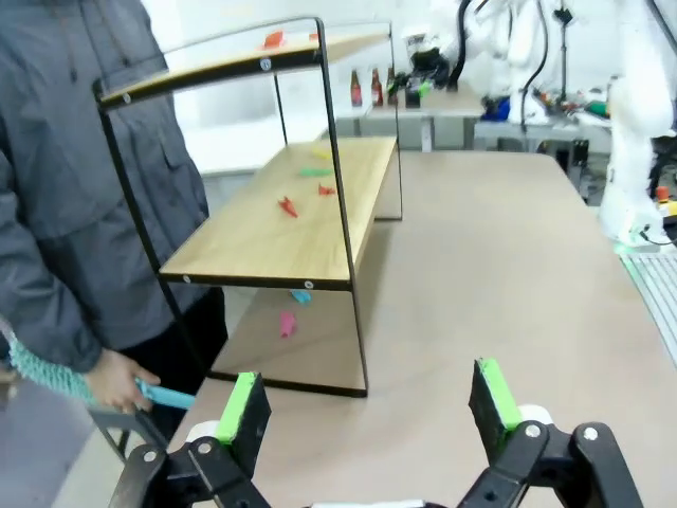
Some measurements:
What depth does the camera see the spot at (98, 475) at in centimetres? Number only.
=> 109
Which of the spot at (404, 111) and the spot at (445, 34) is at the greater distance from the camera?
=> spot at (404, 111)
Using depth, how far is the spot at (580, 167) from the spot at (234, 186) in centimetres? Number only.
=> 177
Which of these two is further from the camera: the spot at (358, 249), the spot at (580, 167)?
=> spot at (580, 167)
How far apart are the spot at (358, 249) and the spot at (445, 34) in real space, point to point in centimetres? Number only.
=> 77
